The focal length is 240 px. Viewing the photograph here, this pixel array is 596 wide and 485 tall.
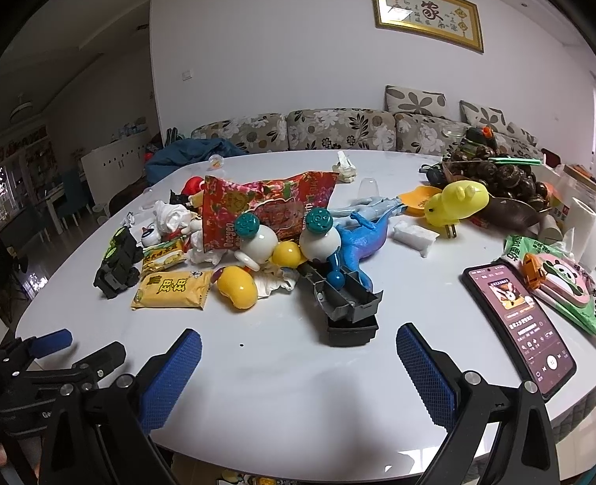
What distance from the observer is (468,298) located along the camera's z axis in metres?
0.194

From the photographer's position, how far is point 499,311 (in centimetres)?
16.1

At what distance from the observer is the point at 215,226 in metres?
0.226

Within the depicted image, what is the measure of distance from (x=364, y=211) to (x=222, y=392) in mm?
262

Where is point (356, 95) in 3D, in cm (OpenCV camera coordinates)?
(44.0, -111.9, 156.8)

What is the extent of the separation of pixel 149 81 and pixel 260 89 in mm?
2095

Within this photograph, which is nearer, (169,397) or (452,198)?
(169,397)

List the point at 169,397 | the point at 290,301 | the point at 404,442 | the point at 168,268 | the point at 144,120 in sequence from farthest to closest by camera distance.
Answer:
the point at 144,120 → the point at 168,268 → the point at 290,301 → the point at 404,442 → the point at 169,397

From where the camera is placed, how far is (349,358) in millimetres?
162

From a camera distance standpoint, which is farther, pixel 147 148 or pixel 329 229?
pixel 147 148

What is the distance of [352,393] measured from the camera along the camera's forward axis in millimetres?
137

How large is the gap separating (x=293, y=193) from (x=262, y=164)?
0.444 meters

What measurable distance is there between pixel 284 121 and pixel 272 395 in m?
1.731

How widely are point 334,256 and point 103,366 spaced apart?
19.5 centimetres

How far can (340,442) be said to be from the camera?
0.356ft

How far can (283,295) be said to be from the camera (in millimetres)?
224

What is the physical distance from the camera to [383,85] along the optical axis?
4.928 feet

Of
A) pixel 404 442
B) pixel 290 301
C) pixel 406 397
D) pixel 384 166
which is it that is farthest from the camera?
pixel 384 166

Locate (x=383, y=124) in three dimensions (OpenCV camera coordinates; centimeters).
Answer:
(59.5, -83.8, 149.5)

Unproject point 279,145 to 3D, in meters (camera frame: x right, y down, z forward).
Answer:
(-0.132, -0.688, 1.634)

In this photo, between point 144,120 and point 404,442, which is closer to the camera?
point 404,442

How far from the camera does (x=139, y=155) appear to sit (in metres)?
2.720

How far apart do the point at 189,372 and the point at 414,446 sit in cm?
13.8
